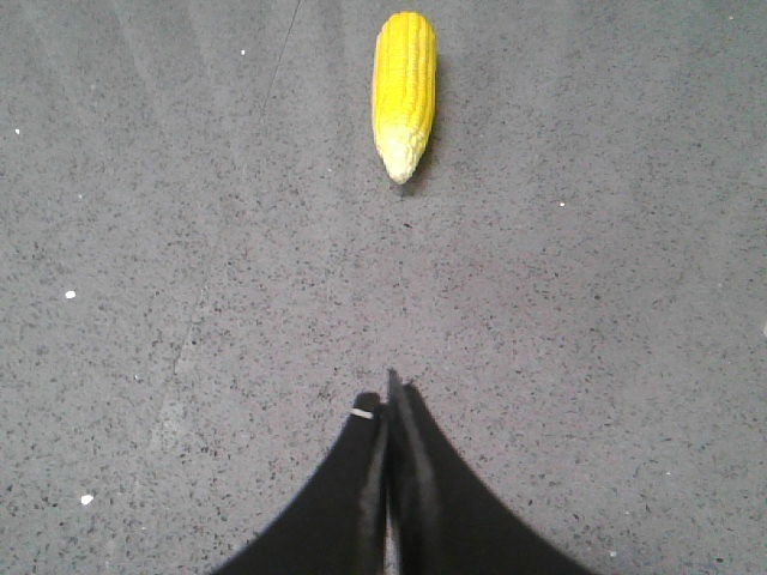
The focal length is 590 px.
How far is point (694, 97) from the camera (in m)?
0.479
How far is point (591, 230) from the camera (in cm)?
38.5
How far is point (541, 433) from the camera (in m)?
0.295
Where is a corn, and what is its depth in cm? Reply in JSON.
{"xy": [405, 44], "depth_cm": 45.5}
